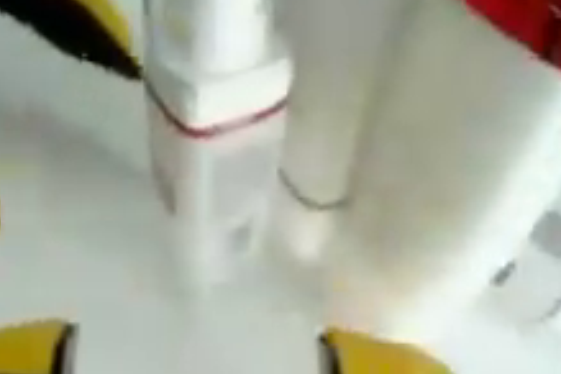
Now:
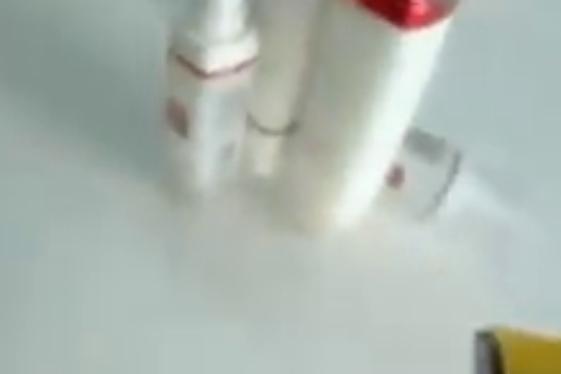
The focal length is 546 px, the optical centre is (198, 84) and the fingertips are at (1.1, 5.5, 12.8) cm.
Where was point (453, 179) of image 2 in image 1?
out of view
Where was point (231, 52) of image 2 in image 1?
[243, 97]
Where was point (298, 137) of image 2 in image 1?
[352, 214]
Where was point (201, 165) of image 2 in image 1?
[197, 252]
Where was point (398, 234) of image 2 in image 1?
[493, 355]
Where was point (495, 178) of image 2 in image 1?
out of view
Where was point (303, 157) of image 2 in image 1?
[356, 245]
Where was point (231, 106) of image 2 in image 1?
[244, 172]
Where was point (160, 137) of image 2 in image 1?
[149, 209]
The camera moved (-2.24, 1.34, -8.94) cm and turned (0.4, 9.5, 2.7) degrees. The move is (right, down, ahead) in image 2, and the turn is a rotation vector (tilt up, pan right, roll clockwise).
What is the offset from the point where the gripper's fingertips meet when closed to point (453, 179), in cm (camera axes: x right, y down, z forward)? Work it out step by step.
Same point in image 1: out of view, so can't triangulate
Estimated depth ≈ 24.3 cm
Right of the camera ≈ 12.5 cm
Down from the camera ≈ 4.7 cm
Offset = (right, down, depth) - fingertips = (12.5, 4.7, 24.3) - (1.1, 5.5, 12.8) = (11.4, -0.8, 11.5) cm
Between the fingers? no
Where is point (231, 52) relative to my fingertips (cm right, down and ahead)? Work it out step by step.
Same point in image 1: (243, 97)
Lens distortion: small
Without the rotation = (243, 97) rotated by (-0.4, -9.5, -2.7) degrees = (153, 101)
Parallax in x = 153 - 231 = -78 px
Pixels from centre = 153 - 198 = -45 px
Depth = (focal length * move right - pixels from centre * move ahead) / parallax = (546 * (-2.24) - (-45) * (-8.94)) / (-78) = (-1223.04 - 402.3) / (-78) = -1625.34 / (-78) = 20.8 cm
Right of the camera = (x - centre x) * depth / focal length = (231 - 198) * 20.8 / 546 = 1.3 cm
Down from the camera = (y - centre y) * depth / focal length = (52 - 84) * 20.8 / 546 = -1.2 cm
Offset = (right, down, depth) - fingertips = (1.3, -1.2, 20.8) - (1.1, 5.5, 12.8) = (0.2, -6.7, 8.0) cm
Between the fingers? no
